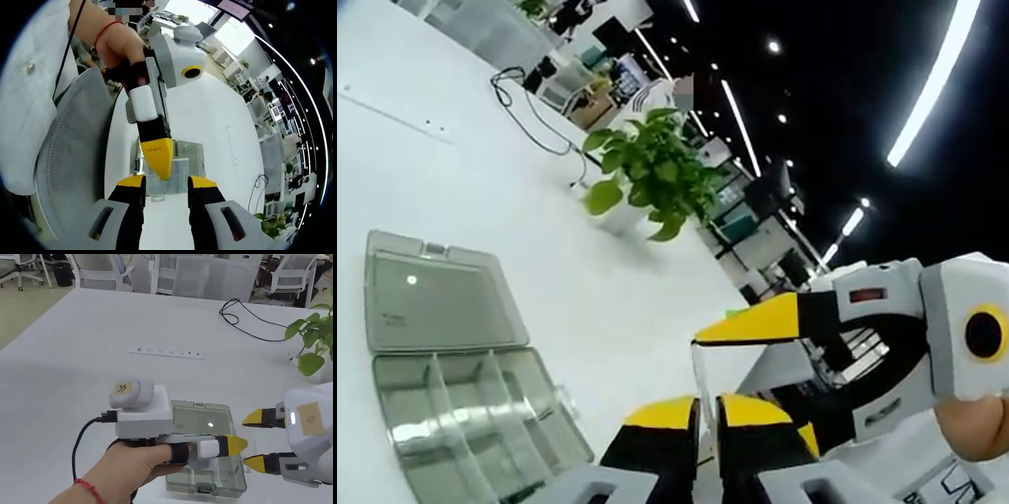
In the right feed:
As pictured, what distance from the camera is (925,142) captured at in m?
1.871

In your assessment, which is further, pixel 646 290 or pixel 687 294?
pixel 687 294

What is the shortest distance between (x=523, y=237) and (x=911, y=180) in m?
3.640

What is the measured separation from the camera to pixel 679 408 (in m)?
0.094

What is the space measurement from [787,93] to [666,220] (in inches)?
156.15

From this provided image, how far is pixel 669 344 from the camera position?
550 mm

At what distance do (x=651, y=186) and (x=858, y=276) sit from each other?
54.8 cm

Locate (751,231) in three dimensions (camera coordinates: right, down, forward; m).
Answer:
(0.572, -0.154, 2.049)

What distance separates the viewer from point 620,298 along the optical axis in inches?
20.70

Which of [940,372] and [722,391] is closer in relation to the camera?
[940,372]

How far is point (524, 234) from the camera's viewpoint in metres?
0.403

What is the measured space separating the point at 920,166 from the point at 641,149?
10.401ft

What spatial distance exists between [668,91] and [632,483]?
1.490 m

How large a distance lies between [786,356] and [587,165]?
116.7cm

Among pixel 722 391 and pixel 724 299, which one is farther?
pixel 724 299

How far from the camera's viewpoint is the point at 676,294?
79.2 centimetres

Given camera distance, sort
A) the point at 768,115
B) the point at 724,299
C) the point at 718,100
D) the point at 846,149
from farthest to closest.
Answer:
1. the point at 718,100
2. the point at 768,115
3. the point at 846,149
4. the point at 724,299

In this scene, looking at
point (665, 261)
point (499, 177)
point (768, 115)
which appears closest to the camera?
point (499, 177)

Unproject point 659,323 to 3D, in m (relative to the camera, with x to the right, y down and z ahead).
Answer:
(-0.029, 0.148, 0.589)

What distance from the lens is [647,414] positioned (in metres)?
0.088

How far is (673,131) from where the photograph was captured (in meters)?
0.657

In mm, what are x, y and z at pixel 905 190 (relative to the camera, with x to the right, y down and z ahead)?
(2784, -809, 2594)

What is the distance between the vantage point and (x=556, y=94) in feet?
7.626
